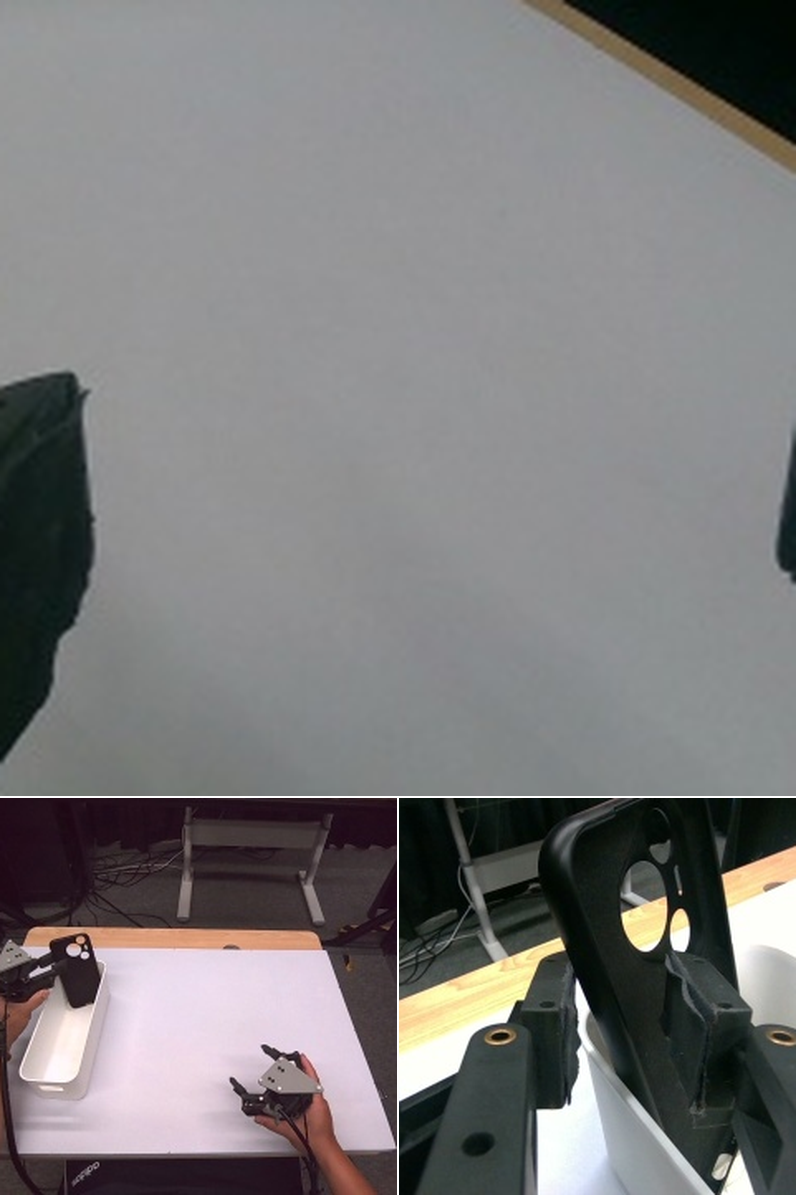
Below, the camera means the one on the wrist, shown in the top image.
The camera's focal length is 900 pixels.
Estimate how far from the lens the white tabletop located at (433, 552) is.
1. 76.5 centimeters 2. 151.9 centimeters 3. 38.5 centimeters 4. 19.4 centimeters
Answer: 4. 19.4 centimeters
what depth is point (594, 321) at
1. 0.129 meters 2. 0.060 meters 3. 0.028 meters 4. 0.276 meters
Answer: 4. 0.276 meters
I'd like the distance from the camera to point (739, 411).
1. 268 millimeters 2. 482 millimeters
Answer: 1. 268 millimeters
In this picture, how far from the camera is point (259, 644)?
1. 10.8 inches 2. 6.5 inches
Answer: 2. 6.5 inches
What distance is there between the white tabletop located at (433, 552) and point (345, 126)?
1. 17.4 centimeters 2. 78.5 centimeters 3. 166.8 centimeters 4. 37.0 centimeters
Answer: 1. 17.4 centimeters
